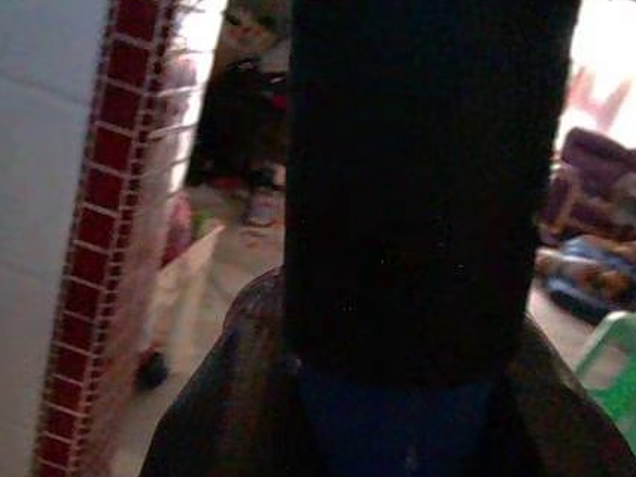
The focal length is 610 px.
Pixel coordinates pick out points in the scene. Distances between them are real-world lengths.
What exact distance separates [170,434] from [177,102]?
26.98 inches

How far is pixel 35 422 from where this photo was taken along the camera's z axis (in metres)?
0.79

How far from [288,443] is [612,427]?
35mm

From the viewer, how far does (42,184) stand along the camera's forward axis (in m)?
0.70

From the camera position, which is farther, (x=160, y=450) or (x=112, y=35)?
(x=112, y=35)

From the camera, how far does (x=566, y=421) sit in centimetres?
5.9

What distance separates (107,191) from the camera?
0.68m

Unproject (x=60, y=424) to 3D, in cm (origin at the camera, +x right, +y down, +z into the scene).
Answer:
(-33.6, 24.2, 77.8)

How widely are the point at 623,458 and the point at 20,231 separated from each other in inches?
30.20

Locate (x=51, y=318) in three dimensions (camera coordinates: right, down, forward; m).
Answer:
(-0.330, 0.099, 0.743)

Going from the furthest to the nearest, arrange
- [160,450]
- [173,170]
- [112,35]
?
[173,170]
[112,35]
[160,450]

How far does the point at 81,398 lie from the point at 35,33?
0.44 meters

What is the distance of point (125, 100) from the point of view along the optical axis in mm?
646

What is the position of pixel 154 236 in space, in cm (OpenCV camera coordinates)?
(-21.5, -0.3, 79.1)

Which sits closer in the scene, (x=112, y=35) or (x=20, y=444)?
(x=112, y=35)

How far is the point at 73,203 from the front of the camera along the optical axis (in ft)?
2.28

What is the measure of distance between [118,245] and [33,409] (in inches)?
10.83

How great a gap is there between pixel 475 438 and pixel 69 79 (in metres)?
0.69

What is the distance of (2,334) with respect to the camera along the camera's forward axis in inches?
30.17

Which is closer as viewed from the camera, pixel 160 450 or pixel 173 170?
pixel 160 450

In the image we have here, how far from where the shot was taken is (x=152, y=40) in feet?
2.04

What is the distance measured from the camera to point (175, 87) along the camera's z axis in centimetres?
67.8

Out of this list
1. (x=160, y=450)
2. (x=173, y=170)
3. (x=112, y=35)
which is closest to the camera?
(x=160, y=450)
